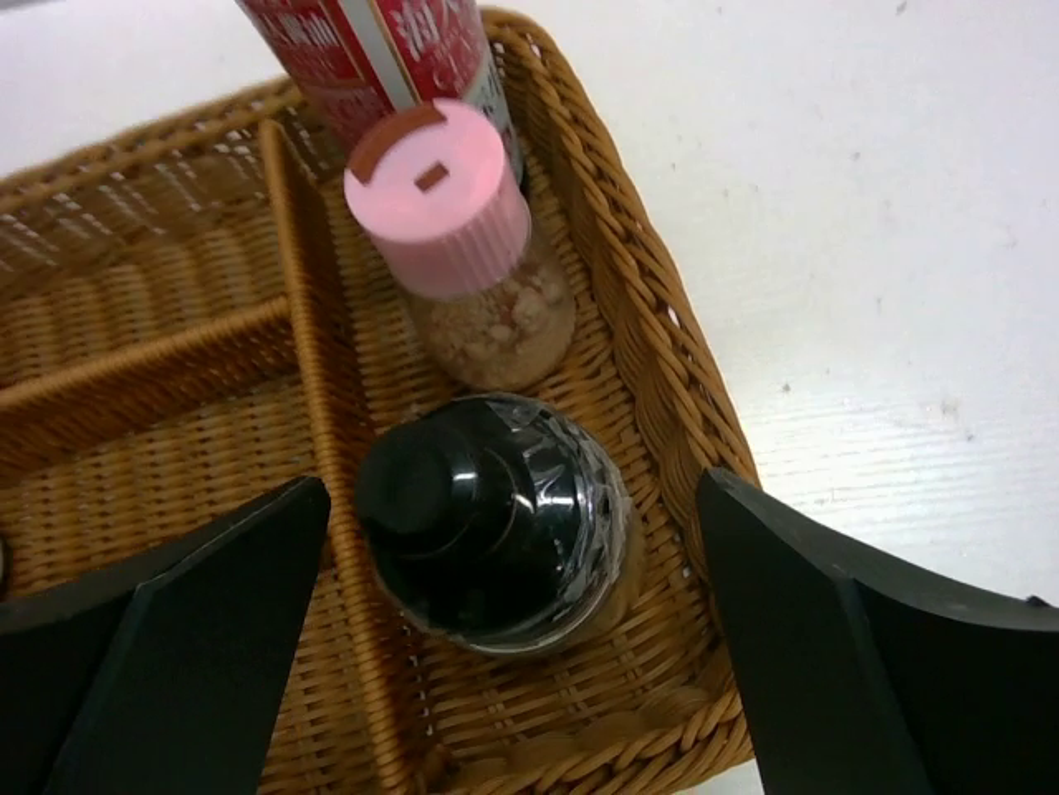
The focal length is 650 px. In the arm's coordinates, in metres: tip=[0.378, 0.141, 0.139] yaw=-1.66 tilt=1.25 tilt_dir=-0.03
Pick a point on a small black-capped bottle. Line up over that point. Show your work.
Small black-capped bottle: pixel (497, 522)
Going straight down, the gripper lands at: (510, 487)
Offset right in the picture ≈ 0.003 m
Offset up in the picture ≈ -0.013 m
Picture right, in the arm's axes = (cos(yaw), sin(yaw)) = (cos(-1.66), sin(-1.66)) = (-0.089, -0.996)
Picture up, in the arm's axes = (-sin(yaw), cos(yaw)) = (0.996, -0.089)
Move = offset right × picture right + offset up × picture up = 0.003 × (-0.089, -0.996) + (-0.013) × (0.996, -0.089) = (-0.013, -0.002) m
Goal = tip + move = (0.378, 0.141) + (-0.013, -0.002) = (0.365, 0.139) m
Length of the move = √((-0.013)² + (-0.002)²) = 0.013 m
Already lined up (within 0.02 m)? 0.013 < 0.02, so yes
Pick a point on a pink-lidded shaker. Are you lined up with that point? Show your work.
Pink-lidded shaker: pixel (445, 207)
Going straight down, the gripper lands at: (510, 487)
Offset right in the picture ≈ -0.018 m
Offset up in the picture ≈ 0.077 m
Picture right, in the arm's axes = (cos(yaw), sin(yaw)) = (cos(-1.66), sin(-1.66)) = (-0.089, -0.996)
Picture up, in the arm's axes = (-sin(yaw), cos(yaw)) = (0.996, -0.089)
Move = offset right × picture right + offset up × picture up = -0.018 × (-0.089, -0.996) + 0.077 × (0.996, -0.089) = (0.078, 0.011) m
Goal = tip + move = (0.378, 0.141) + (0.078, 0.011) = (0.456, 0.152) m
Length of the move = √(0.078² + 0.011²) = 0.079 m
Lined up (within 0.02 m)? 0.079 ≥ 0.02, so no
